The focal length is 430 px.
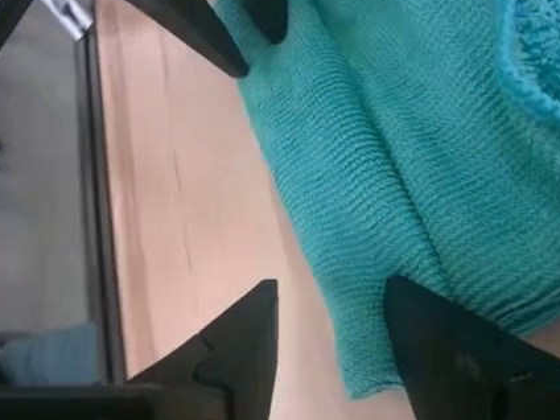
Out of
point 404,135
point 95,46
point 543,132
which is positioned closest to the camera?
point 543,132

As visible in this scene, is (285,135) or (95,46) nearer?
(285,135)

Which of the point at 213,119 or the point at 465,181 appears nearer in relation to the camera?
the point at 465,181

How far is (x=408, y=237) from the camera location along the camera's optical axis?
0.10 metres

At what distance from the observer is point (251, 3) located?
0.15 metres

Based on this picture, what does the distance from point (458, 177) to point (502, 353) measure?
50 millimetres

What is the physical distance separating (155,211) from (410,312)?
11.8 cm

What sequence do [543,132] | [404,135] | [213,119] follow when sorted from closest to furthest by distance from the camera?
[543,132] < [404,135] < [213,119]

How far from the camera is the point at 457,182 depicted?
103 mm

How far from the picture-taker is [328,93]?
13.0 cm

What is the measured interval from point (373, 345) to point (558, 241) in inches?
1.89

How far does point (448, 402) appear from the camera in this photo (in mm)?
73

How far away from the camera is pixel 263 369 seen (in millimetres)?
79

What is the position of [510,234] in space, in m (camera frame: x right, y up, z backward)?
(0.051, -0.005, -0.093)

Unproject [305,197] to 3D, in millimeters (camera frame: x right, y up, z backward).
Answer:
(8, 4, -127)

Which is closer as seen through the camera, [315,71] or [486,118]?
[486,118]

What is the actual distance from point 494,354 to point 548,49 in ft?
0.23

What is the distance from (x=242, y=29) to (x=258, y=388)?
0.13 metres

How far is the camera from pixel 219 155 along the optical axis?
16.0 centimetres

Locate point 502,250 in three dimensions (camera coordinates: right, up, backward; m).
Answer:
(0.049, -0.009, -0.093)

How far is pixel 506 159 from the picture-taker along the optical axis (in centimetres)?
9.8

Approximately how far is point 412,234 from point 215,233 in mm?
73

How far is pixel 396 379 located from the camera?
3.99 inches
